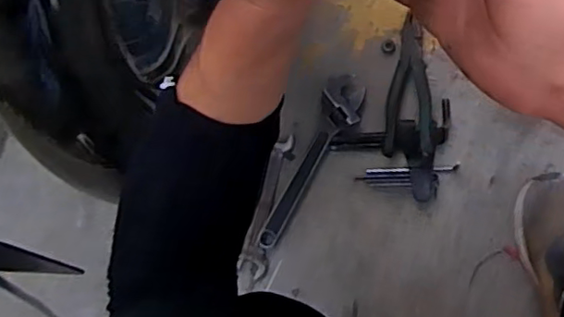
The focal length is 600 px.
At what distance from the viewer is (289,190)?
2.502 ft

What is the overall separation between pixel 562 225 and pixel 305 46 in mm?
382

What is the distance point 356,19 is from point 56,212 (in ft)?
1.495

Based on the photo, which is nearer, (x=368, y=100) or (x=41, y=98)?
(x=41, y=98)

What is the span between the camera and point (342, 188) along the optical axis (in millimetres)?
757

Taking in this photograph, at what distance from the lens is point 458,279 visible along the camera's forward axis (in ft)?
2.409

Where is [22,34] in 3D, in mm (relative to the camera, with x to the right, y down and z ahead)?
(-177, -87, 440)

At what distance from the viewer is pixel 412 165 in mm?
743

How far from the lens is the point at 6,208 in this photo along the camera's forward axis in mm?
800

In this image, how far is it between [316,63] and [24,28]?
393 mm

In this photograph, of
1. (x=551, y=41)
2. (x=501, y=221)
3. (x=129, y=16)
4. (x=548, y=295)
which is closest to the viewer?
(x=551, y=41)

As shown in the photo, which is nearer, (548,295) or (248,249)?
(548,295)

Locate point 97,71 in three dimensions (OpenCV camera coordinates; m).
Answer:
(-0.142, -0.069, 0.490)

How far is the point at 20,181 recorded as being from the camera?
797 mm

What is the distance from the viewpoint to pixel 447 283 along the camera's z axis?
0.738 m

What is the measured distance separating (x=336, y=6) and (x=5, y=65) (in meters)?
0.424

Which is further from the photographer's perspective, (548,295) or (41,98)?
(548,295)

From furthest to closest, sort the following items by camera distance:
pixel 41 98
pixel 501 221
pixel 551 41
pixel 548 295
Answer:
1. pixel 501 221
2. pixel 548 295
3. pixel 41 98
4. pixel 551 41

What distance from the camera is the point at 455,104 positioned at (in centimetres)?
72.1

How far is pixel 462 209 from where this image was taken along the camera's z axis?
72.9cm

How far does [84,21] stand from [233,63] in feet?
0.721

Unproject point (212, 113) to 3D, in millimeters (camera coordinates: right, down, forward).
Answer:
(-34, -24, 313)

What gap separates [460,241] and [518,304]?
0.341ft
